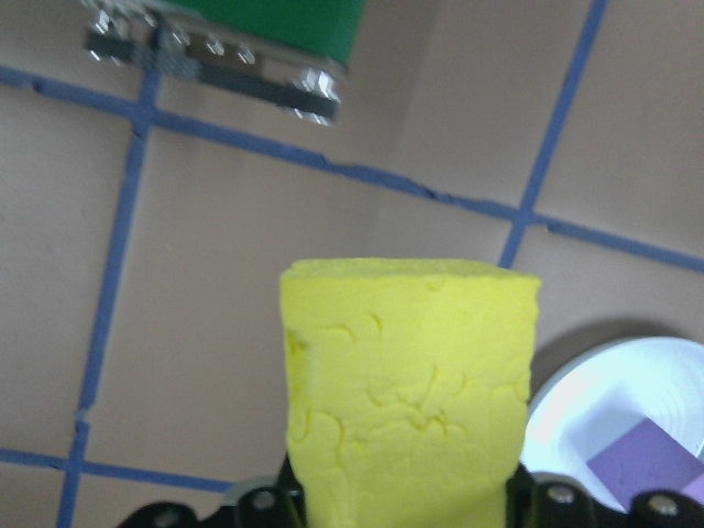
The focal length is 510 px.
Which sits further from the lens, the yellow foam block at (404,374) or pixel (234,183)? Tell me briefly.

That would be pixel (234,183).

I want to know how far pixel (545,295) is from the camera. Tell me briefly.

Somewhere near 0.353 m.

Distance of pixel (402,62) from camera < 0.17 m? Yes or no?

no

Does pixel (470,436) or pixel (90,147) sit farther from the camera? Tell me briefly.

Pixel (90,147) sits farther back.

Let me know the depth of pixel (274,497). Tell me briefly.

0.114 m from the camera.

